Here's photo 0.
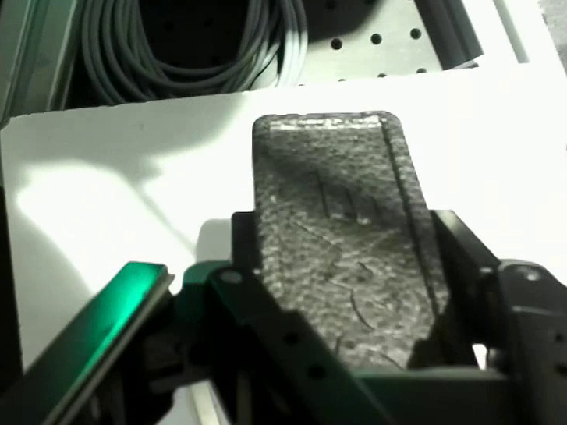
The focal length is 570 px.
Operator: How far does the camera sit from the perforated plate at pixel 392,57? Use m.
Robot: 0.351
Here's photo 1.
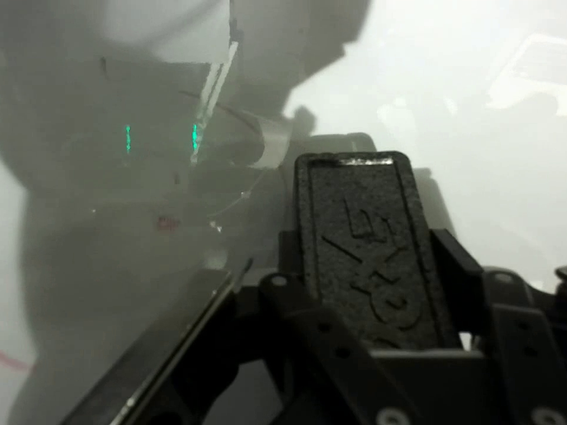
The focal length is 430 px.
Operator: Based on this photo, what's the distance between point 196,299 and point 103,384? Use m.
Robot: 0.032
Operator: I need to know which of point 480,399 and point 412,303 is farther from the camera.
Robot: point 412,303
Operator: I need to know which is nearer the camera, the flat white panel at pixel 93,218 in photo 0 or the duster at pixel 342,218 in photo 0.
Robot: duster
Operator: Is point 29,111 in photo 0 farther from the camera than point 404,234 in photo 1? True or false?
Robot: true
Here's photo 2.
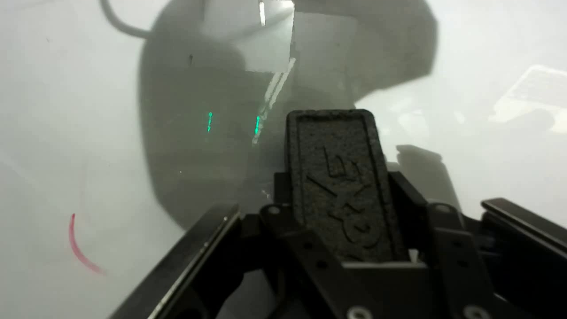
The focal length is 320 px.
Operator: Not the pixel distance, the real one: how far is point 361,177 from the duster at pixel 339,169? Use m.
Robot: 0.012
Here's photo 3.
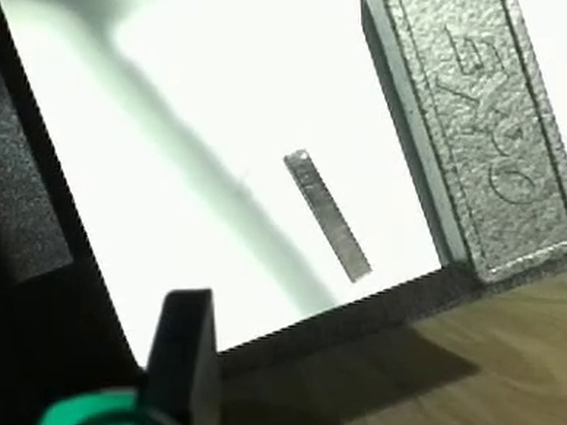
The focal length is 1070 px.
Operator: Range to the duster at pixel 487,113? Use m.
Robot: 0.425
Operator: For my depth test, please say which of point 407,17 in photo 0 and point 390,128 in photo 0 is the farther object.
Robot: point 407,17 in photo 0
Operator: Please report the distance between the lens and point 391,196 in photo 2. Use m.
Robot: 0.159
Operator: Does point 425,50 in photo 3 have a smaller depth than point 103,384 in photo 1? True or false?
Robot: false
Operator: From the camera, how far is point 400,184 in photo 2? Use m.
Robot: 0.150
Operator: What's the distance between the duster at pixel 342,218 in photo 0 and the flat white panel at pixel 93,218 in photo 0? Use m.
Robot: 0.184
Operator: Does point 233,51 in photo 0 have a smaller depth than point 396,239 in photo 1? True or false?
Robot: false
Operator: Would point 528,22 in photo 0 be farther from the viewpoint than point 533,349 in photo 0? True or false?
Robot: true
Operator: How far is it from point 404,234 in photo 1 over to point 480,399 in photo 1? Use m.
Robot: 0.077
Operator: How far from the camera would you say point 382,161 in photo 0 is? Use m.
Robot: 0.171
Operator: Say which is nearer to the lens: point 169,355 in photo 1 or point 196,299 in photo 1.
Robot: point 169,355 in photo 1
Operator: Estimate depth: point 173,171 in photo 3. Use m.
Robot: 0.423
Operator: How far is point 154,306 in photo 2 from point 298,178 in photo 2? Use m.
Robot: 0.093
